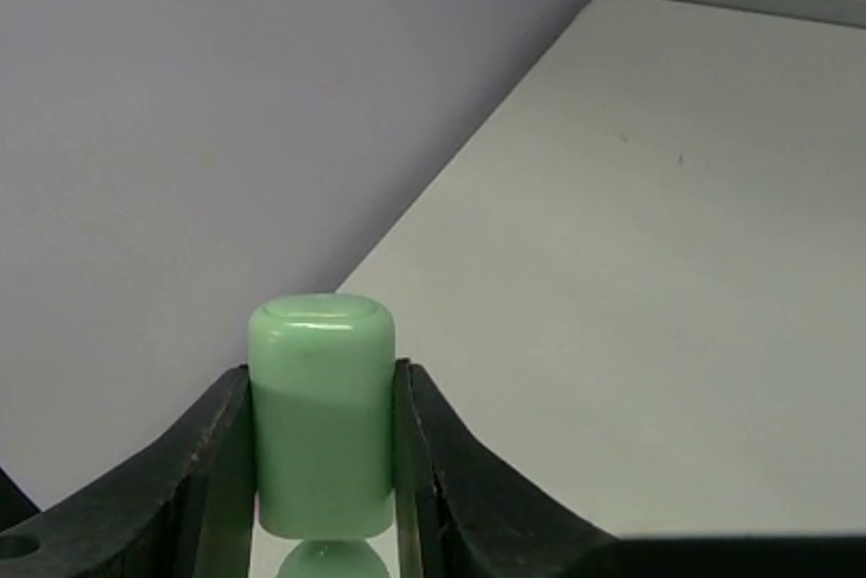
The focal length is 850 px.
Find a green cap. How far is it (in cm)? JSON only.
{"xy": [321, 347], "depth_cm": 13.3}
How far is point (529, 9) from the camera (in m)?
0.701
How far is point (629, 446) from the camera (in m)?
0.472
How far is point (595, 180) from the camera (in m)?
0.601
